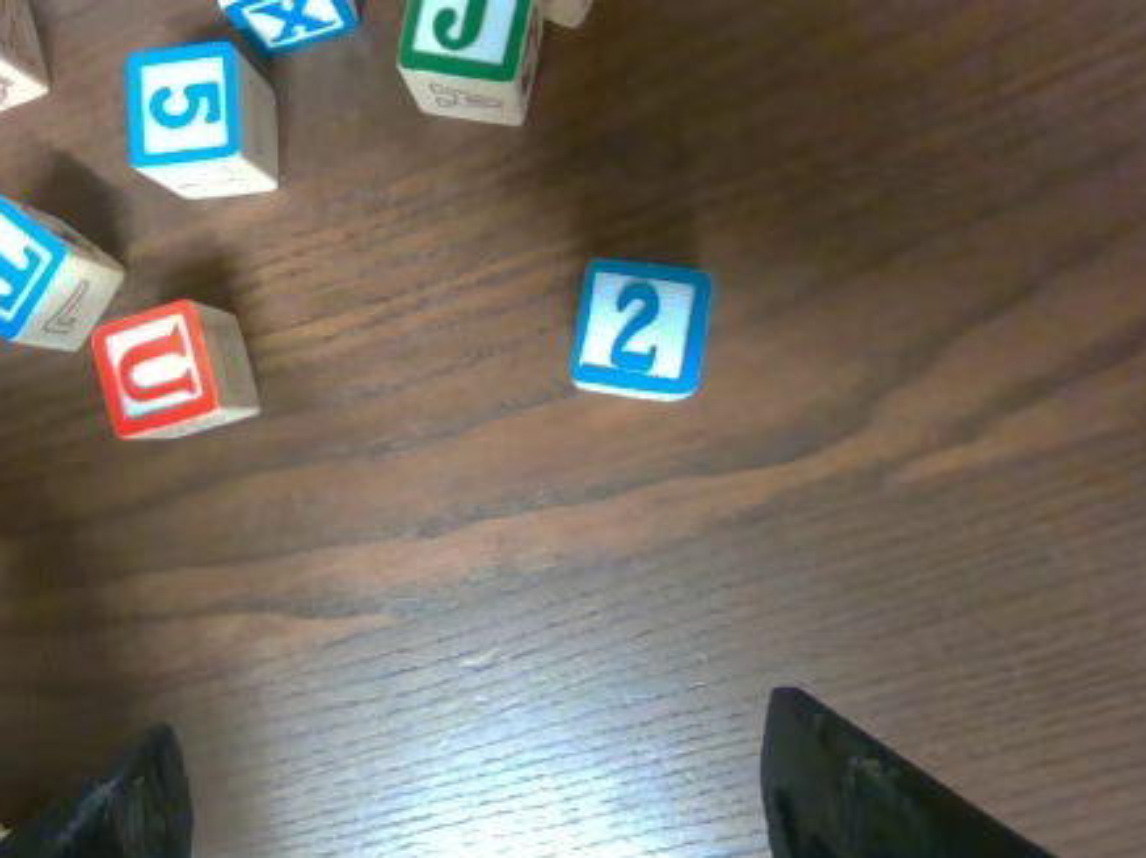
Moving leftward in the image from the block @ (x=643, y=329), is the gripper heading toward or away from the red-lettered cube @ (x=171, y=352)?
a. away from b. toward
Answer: b. toward
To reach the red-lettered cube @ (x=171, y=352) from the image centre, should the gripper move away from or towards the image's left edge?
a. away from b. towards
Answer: b. towards
